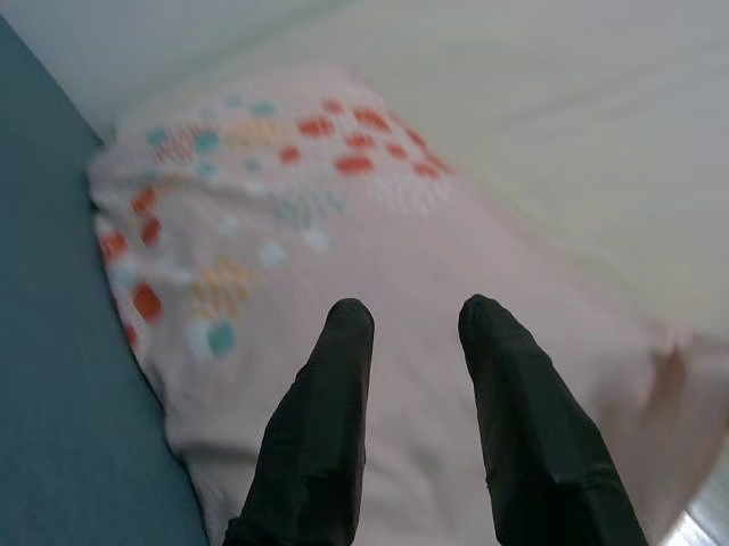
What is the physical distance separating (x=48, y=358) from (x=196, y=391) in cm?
8.9

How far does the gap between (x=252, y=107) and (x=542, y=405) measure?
468 millimetres

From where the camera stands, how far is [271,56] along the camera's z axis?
2.731 feet

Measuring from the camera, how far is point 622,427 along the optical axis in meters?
0.27

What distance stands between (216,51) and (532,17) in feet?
1.84

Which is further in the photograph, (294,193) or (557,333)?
(294,193)

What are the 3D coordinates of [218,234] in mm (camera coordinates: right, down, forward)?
(-120, -29, 367)

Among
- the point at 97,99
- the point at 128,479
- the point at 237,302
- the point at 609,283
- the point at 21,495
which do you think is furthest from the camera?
the point at 97,99

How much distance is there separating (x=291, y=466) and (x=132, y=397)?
30.0cm

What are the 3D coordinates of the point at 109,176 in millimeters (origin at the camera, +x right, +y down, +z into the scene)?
(-272, -100, 481)

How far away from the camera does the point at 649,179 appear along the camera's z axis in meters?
0.51

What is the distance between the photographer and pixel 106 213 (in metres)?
0.46

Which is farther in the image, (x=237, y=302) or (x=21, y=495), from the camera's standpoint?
(x=237, y=302)

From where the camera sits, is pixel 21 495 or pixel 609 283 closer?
pixel 21 495

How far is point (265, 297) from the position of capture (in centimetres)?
32.0

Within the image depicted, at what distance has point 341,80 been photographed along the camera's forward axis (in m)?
0.54

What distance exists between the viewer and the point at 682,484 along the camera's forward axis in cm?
26.2

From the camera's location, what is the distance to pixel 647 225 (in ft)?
1.56

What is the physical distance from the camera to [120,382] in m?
0.31

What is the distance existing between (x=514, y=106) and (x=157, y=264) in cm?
49.6

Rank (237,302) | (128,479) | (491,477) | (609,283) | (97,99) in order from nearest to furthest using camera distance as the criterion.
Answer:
(491,477)
(128,479)
(237,302)
(609,283)
(97,99)

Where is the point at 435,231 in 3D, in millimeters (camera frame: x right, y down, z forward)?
(47, -29, 331)

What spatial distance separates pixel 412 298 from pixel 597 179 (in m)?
0.35
